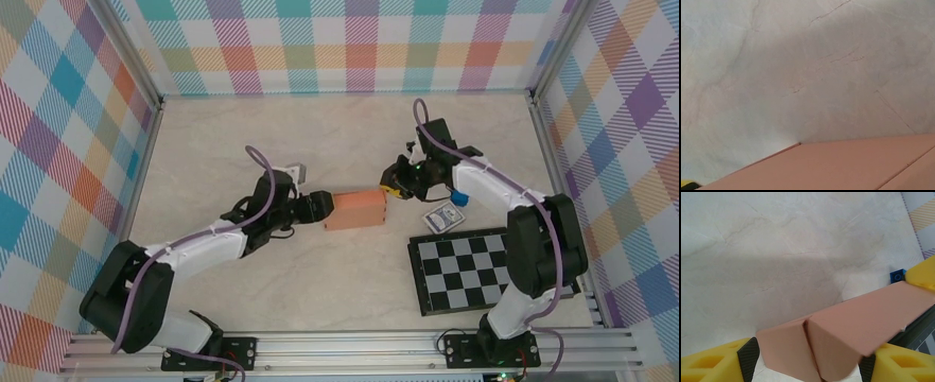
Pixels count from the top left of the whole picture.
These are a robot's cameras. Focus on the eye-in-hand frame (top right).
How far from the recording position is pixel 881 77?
186mm

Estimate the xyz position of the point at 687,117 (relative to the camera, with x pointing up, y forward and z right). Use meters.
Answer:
(-0.035, 0.454, -0.180)

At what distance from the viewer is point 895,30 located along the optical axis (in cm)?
17.0

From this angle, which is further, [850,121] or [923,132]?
[850,121]

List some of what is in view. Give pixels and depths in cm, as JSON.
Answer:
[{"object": "paper box", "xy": [854, 171], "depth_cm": 14.1}]

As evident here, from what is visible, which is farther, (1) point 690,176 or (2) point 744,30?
(1) point 690,176

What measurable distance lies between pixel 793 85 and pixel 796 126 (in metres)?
0.038

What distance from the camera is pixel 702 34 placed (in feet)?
1.129

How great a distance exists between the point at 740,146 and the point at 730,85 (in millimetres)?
78

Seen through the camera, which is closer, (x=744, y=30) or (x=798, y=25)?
(x=798, y=25)

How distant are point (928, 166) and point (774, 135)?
0.621ft

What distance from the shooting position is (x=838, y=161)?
16.7 cm

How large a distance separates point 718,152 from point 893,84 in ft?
0.981

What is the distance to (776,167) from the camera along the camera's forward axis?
196 millimetres

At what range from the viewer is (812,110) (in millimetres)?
243

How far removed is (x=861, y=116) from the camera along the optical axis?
8.12 inches

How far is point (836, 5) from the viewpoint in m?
0.197

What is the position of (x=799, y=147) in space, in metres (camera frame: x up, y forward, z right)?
(-0.045, 0.252, -0.007)
